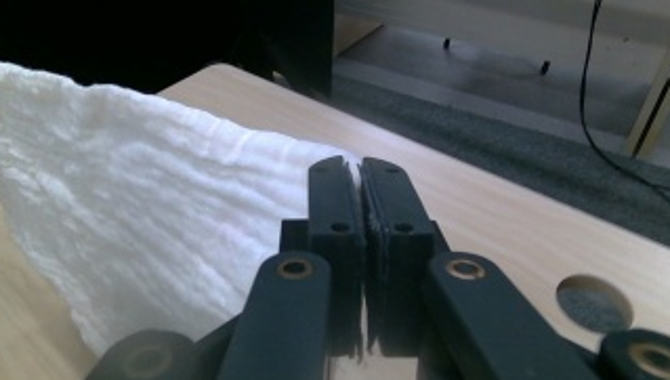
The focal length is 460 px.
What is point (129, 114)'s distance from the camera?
0.170m

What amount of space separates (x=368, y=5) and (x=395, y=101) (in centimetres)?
40.0

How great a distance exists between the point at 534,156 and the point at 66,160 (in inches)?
59.95

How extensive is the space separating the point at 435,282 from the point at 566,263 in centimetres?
35.4

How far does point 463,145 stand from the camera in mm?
1568

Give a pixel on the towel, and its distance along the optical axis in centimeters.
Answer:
[133,190], 16.9 centimeters

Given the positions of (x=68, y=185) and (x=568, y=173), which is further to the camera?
(x=568, y=173)

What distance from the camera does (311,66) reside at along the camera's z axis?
150.4cm

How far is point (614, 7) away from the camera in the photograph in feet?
4.098

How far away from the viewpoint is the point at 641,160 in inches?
57.12

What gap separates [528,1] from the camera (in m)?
1.400

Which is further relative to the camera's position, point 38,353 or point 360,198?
point 38,353

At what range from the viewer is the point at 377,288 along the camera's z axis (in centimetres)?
8.3

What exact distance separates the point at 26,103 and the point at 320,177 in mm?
156

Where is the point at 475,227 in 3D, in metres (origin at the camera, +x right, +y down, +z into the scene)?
(0.123, 0.033, 0.409)

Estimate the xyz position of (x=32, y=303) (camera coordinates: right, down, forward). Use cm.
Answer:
(-25.7, 9.6, 37.8)

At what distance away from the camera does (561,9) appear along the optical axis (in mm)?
1353
